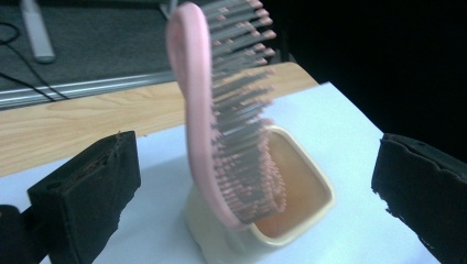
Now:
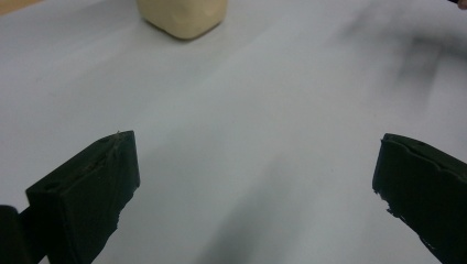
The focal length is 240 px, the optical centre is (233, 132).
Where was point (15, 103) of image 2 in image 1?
out of view
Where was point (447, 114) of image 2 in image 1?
out of view
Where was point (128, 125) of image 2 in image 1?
out of view
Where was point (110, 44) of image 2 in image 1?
[136, 251]
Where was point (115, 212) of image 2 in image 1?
on the gripper
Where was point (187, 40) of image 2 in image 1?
out of view
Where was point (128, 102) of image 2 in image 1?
out of view
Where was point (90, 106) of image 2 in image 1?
out of view
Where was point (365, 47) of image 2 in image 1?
out of view
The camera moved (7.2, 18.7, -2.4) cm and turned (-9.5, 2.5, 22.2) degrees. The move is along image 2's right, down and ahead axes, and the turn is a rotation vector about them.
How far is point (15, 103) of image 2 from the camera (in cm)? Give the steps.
Match in image 1: out of view, so can't triangulate
Depth ≈ 19.2 cm
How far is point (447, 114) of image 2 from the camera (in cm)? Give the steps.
Match in image 1: out of view, so can't triangulate
Depth ≈ 25.1 cm
